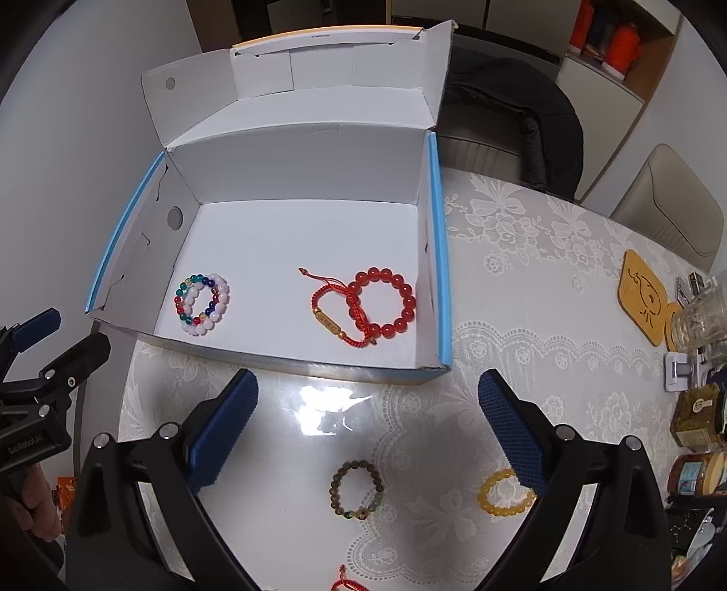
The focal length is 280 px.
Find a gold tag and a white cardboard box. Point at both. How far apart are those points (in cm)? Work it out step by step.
Gold tag: at (321, 317), depth ≈ 28.5 cm
White cardboard box: at (299, 142), depth ≈ 26.6 cm
Offset across the image ≈ 19.1 cm
Depth offset = 28.5 - 26.6 = 1.9 cm
Distance = √(offset across the image² + depth offset²) = √(19.1² + 1.9²) = 19.2 cm
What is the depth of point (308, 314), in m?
0.291
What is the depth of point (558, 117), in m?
0.320
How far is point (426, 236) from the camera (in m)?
0.239
